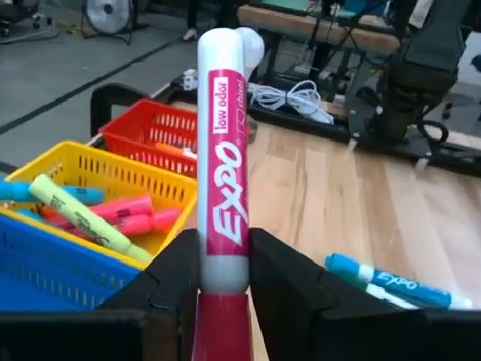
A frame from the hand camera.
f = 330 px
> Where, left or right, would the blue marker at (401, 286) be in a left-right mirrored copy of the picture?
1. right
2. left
2.
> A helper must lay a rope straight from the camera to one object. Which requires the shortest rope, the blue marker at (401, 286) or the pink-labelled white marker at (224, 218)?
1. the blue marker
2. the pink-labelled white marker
2.
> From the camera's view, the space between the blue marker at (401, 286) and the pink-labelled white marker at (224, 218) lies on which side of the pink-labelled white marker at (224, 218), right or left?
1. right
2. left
1.
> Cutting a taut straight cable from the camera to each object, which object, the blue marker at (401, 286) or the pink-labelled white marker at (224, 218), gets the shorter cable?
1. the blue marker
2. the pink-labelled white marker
2.
